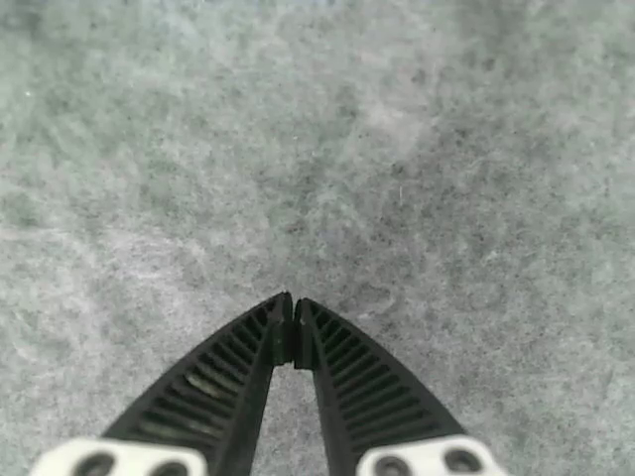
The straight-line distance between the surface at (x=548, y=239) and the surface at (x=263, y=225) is 3.4 inches.
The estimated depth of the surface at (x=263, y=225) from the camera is 5.2 inches.
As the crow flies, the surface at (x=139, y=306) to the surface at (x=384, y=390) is 3.0 inches.
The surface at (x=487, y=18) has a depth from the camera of 5.2 inches.
